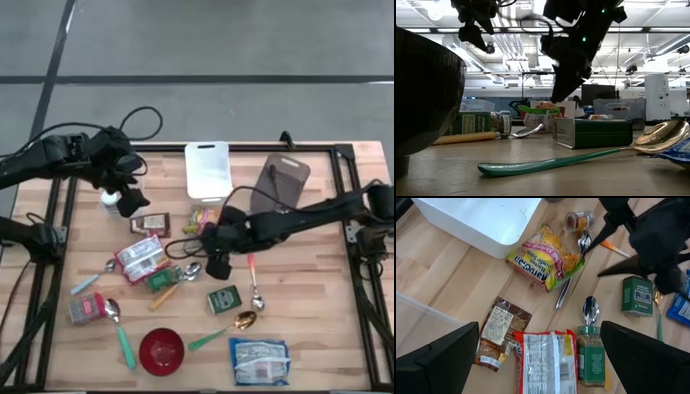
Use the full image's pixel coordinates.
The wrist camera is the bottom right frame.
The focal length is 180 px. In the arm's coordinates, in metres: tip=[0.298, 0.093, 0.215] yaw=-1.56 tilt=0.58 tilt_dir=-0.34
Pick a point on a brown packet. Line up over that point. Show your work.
Brown packet: pixel (498, 331)
Going straight down, the gripper lands at: (504, 330)
Error right in the picture ≈ -0.011 m
Error up in the picture ≈ -0.003 m
Picture right, in the arm's axes = (cos(yaw), sin(yaw)) = (cos(-1.56), sin(-1.56)) = (0.011, -1.000)
Picture up, in the arm's axes = (-sin(yaw), cos(yaw)) = (1.000, 0.011)
Move = error right · picture right + error up · picture up = -0.011 · (0.011, -1.000) + (-0.003) · (1.000, 0.011) = (-0.003, 0.011) m
Goal = tip + move = (0.298, 0.093) + (-0.003, 0.011) = (0.295, 0.104) m
Length of the move = √((-0.003)² + 0.011²) = 0.011 m
Already lined up (within 0.02 m)? 0.011 < 0.02, so yes
